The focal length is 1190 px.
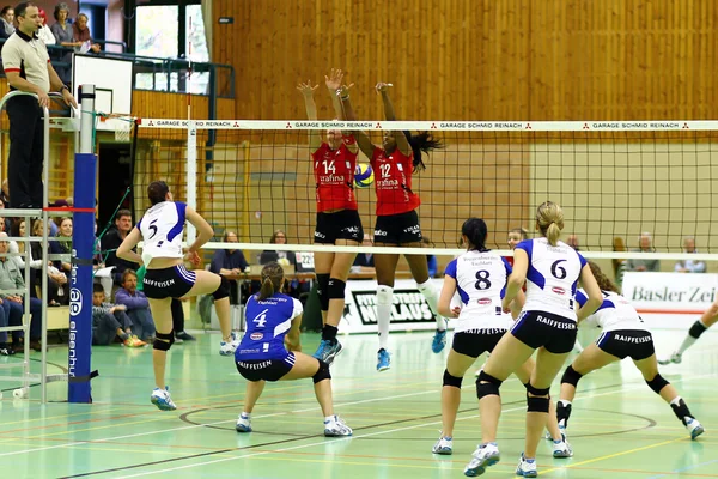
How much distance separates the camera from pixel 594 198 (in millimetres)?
26328

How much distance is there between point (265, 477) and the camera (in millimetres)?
7863

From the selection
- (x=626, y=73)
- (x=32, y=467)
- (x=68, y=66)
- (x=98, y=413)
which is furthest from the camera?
(x=626, y=73)

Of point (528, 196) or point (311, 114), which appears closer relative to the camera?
point (311, 114)

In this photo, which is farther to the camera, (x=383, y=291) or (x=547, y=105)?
(x=547, y=105)

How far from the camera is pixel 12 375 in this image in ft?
48.0

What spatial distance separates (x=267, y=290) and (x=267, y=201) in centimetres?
1872

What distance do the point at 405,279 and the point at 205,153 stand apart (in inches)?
222

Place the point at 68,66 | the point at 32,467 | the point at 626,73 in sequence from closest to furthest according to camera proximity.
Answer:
the point at 32,467 → the point at 68,66 → the point at 626,73

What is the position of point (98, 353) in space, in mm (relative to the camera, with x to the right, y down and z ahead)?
(-3687, 1619, 16906)

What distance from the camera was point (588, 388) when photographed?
13570 millimetres

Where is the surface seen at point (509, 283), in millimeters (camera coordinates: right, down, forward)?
(965, 281, 7668)

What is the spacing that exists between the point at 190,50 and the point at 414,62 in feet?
17.2

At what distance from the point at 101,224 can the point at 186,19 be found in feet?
18.6

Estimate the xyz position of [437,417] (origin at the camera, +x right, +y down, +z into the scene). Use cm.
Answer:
(73, 166, 1116)

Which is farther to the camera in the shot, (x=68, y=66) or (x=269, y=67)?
(x=269, y=67)

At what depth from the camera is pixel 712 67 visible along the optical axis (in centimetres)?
2547

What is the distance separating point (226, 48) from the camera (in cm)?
2836

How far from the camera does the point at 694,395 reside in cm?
1300

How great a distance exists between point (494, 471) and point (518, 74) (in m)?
19.2

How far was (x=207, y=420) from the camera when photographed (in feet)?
35.0

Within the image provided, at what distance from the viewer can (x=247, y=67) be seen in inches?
1112

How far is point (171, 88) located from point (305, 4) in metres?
4.08
